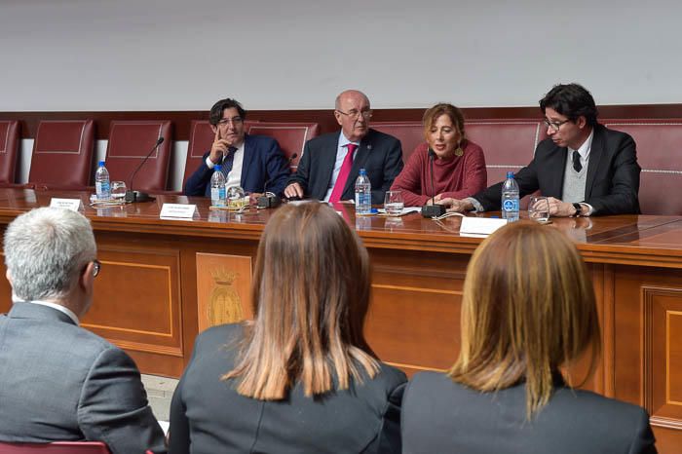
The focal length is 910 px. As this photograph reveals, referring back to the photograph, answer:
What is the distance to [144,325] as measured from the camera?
3.76 m

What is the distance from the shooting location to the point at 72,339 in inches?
62.0

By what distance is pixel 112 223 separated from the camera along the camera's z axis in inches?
145

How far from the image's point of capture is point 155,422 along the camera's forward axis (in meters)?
1.63

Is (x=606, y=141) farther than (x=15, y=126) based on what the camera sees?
No

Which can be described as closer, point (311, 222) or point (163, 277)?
point (311, 222)

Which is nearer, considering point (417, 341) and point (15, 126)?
point (417, 341)

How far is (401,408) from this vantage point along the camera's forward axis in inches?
54.7

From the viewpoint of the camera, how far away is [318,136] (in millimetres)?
4973

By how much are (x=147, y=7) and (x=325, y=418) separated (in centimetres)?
531

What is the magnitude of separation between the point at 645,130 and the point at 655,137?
0.06 meters

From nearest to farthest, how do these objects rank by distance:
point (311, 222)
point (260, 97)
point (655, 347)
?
point (311, 222) → point (655, 347) → point (260, 97)

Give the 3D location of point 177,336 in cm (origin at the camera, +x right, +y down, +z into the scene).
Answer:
(-66, 44, 368)

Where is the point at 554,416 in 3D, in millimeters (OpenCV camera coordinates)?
(298, 264, 1265)

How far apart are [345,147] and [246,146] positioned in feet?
1.96

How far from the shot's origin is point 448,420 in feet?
4.35

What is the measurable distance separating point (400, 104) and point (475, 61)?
20.9 inches

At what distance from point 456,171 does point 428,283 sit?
1.22 m

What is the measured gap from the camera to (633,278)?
270 cm

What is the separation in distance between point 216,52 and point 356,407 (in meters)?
4.91

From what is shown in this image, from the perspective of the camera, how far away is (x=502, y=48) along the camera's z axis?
5156 millimetres

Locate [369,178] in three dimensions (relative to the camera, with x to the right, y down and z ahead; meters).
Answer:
(0.15, -0.25, 4.65)

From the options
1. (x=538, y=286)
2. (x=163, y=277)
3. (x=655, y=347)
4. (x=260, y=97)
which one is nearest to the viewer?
(x=538, y=286)
